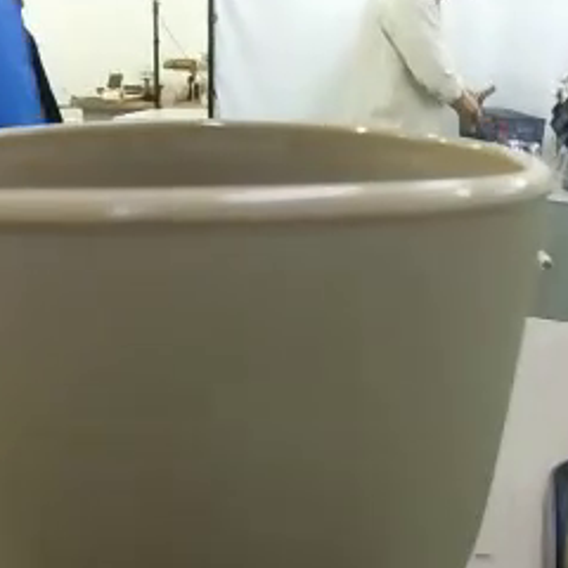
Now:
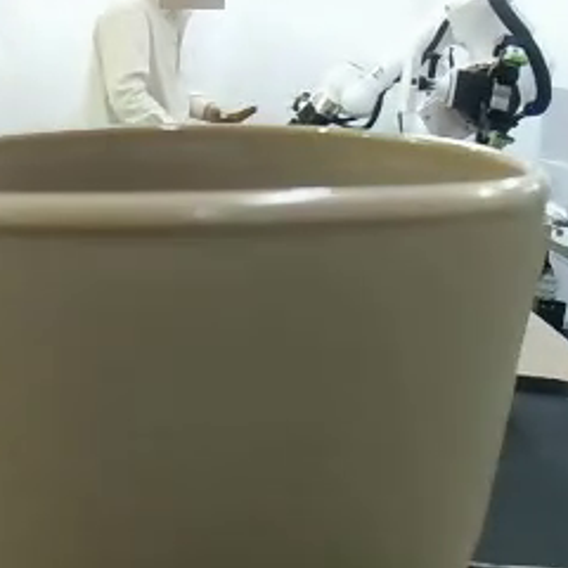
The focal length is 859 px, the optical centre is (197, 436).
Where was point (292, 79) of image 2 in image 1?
[560, 61]
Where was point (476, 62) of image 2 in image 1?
out of view
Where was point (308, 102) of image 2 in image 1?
out of view
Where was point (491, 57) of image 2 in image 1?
out of view
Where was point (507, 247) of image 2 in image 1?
on the gripper
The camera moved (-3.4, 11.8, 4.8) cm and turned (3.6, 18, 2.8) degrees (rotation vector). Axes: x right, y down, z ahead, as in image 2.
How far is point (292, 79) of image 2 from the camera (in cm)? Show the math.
In image 1: (560, 61)
Lens distortion: too large to triangulate
Depth by eye: about 304.7 cm
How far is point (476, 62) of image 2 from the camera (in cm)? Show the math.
In image 1: out of view, so can't triangulate
Depth by eye: about 95.3 cm
